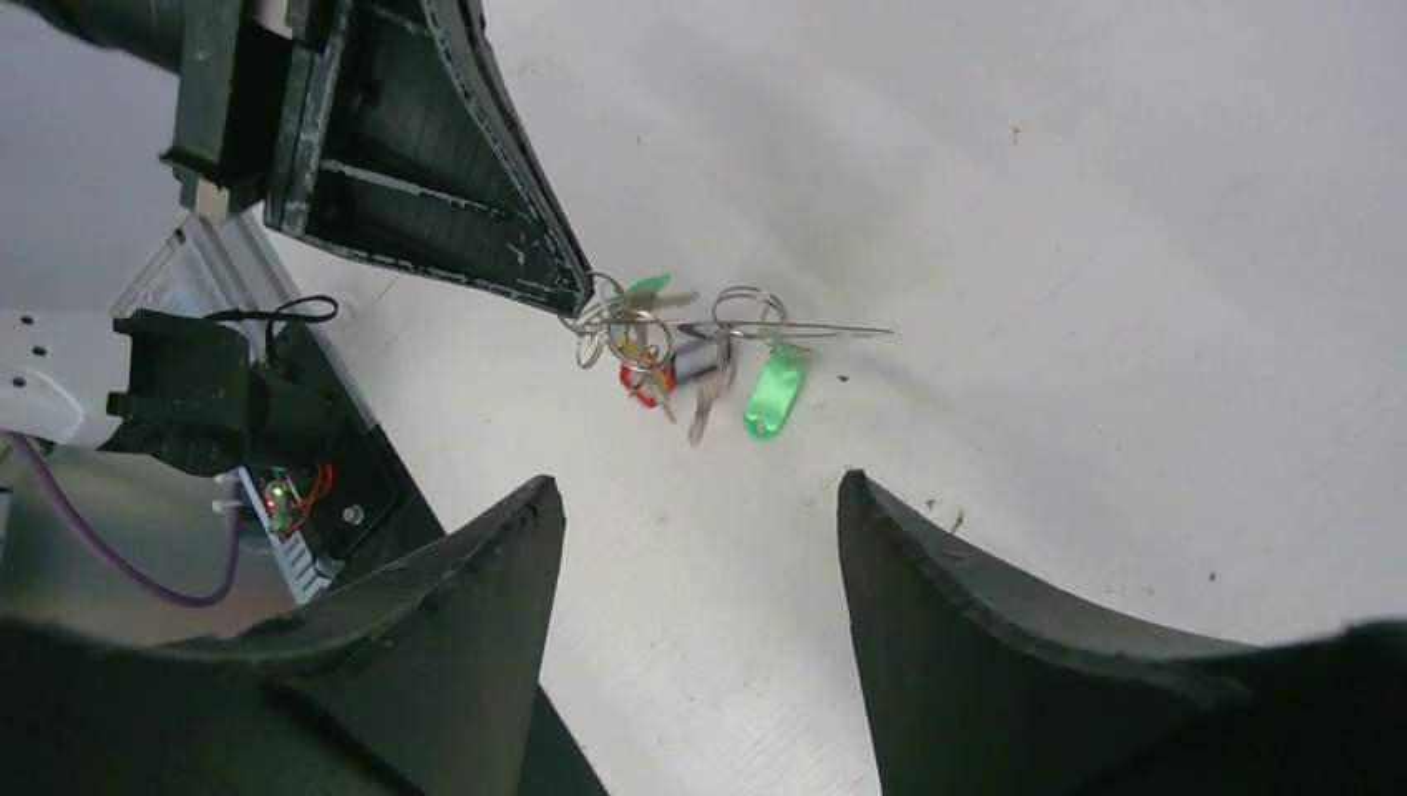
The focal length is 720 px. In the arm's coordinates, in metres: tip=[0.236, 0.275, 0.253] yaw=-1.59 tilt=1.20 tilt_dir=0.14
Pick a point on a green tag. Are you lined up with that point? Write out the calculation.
Green tag: pixel (783, 372)
Going straight down, the gripper lands at: (876, 562)
Offset right in the picture ≈ -0.041 m
Offset up in the picture ≈ 0.101 m
Picture right, in the arm's axes = (cos(yaw), sin(yaw)) = (cos(-1.59), sin(-1.59)) = (-0.019, -1.000)
Picture up, in the arm's axes = (-sin(yaw), cos(yaw)) = (1.000, -0.019)
Move = offset right * picture right + offset up * picture up = -0.041 * (-0.019, -1.000) + 0.101 * (1.000, -0.019) = (0.102, 0.039) m
Target = tip + move = (0.236, 0.275) + (0.102, 0.039) = (0.338, 0.314) m
Distance to move = sqrt(0.102^2 + 0.039^2) = 0.109 m
Lined up (within 0.02 m)? 0.109 >= 0.02, so no
